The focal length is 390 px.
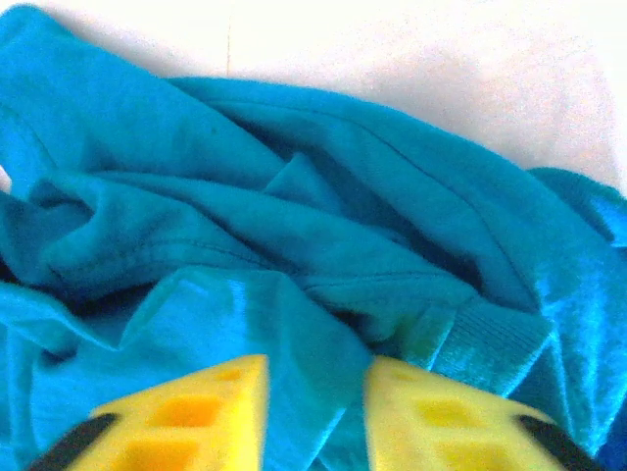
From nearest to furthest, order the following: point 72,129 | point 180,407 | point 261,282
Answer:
point 180,407 → point 261,282 → point 72,129

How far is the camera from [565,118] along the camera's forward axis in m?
0.10

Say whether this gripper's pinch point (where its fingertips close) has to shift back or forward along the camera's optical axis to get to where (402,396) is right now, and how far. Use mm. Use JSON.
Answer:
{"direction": "back", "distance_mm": 23}

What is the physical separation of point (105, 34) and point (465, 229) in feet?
0.41

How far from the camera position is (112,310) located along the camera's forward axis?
11.0 centimetres

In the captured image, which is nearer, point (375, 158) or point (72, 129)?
point (375, 158)

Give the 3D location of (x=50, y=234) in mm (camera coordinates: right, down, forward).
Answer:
(-73, 0, 106)

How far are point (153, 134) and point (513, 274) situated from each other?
0.10 metres

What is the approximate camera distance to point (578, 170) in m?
0.10

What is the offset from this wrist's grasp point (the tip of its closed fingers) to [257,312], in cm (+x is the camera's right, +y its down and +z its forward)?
(-1.5, -1.4, 0.5)

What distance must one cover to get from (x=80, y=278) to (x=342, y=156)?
3.00 inches

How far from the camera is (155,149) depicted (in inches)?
4.47

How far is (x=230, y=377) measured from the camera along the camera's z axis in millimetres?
80

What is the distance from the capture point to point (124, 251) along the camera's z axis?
0.341 feet

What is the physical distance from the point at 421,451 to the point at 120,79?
0.12 m

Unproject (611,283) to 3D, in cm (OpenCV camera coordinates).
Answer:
(6.5, 1.0, 8.3)

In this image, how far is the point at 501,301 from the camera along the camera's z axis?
83mm

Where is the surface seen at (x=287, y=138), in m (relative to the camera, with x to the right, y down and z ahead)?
(-0.007, -0.026, 0.104)

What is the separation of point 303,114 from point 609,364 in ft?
0.31

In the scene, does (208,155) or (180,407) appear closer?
(180,407)

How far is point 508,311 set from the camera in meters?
0.08

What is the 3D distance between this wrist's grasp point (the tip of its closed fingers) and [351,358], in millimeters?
9

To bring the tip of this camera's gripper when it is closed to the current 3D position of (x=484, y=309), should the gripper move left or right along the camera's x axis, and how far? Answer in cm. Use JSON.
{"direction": "right", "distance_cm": 3.5}

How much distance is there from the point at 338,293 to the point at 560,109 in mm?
76

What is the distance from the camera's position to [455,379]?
8.4cm

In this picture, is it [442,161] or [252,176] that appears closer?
[442,161]

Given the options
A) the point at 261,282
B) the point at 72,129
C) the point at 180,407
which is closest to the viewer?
the point at 180,407
